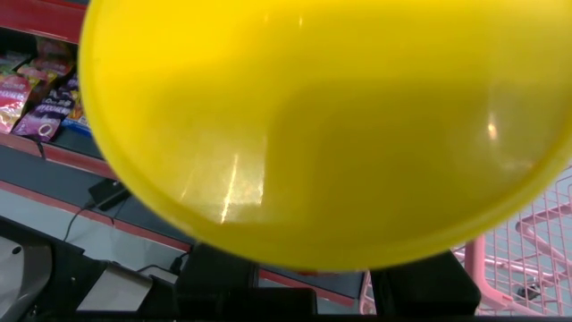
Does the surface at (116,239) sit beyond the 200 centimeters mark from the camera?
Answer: No
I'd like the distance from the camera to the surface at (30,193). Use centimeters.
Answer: Around 112.2 centimeters.
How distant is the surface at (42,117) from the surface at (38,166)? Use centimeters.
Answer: About 54.4 centimeters.
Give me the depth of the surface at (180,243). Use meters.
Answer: I'd estimate 1.033 meters.
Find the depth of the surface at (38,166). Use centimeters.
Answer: Close to 114.7 centimeters.
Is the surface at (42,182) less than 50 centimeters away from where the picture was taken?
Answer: No
